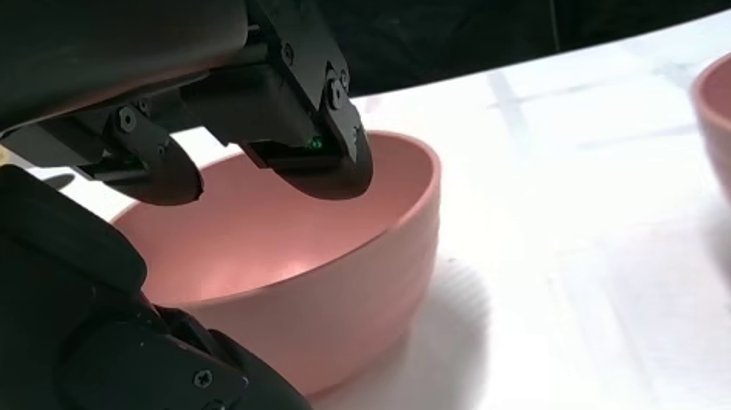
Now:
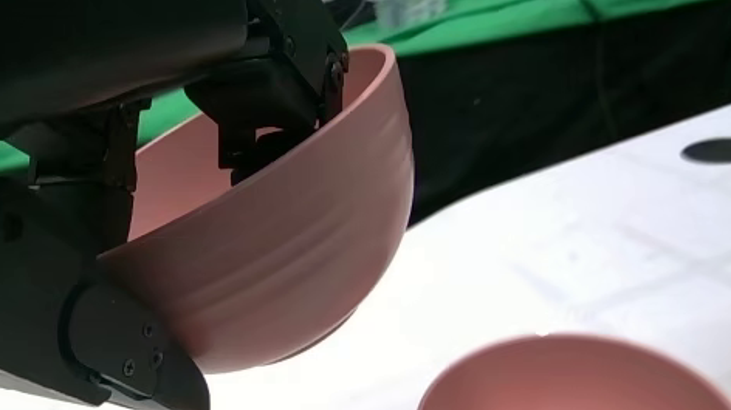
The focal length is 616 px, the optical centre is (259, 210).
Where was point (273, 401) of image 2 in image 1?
[487, 151]
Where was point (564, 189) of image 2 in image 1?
out of view
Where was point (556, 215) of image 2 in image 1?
out of view
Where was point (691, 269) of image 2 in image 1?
out of view
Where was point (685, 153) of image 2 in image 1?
out of view
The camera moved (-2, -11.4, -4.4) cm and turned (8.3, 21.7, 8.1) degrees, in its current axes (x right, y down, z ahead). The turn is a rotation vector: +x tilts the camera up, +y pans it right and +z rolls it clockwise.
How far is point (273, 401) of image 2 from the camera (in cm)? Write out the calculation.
In image 1: (487, 151)
Lens distortion: small
Corrected for the turn = (487, 151) rotated by (-8.3, -21.7, -8.1) degrees = (240, 229)
Parallax in y = 229 - 401 = -172 px
Pixels from centre = 229 - 210 = 19 px
Depth = (focal length * move down - pixels from centre * move ahead) / parallax = (616 * (-11.4) - 19 * (-4.4)) / (-172) = (-7022.4 - (-83.6)) / (-172) = -6938.8 / (-172) = 40.3 cm
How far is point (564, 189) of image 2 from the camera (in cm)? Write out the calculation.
In image 1: out of view, so can't triangulate
Estimated depth ~ 55.2 cm
